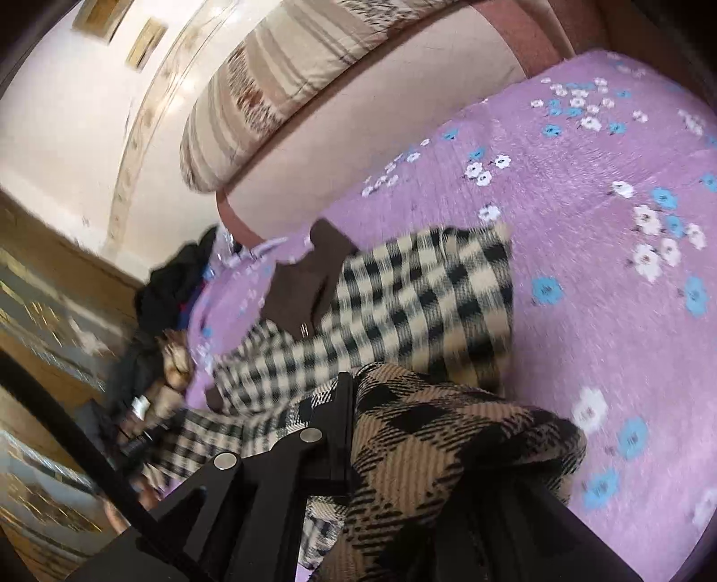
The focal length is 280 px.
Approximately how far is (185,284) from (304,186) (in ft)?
1.843

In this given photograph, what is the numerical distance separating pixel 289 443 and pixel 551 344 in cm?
16.1

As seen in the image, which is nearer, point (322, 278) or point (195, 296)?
point (322, 278)

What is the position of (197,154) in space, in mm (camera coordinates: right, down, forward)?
(-331, -325, 446)

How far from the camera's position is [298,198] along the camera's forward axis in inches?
19.78

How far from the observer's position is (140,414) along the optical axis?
1.497 ft

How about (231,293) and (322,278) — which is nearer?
(322,278)

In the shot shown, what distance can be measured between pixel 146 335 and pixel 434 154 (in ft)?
3.070

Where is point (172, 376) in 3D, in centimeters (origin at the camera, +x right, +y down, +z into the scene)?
(-46.3, 17.4, 57.5)

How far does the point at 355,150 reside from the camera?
0.413 meters

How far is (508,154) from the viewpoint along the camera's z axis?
22.1cm

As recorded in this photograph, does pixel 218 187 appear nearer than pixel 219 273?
Yes

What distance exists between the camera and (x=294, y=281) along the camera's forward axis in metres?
0.369

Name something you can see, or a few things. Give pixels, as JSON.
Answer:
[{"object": "wooden cabinet", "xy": [41, 314]}]

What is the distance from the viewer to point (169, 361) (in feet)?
1.978

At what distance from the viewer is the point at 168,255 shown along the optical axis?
1.074m

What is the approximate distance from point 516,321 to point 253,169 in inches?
20.49

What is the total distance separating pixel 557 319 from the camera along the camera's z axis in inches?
5.67
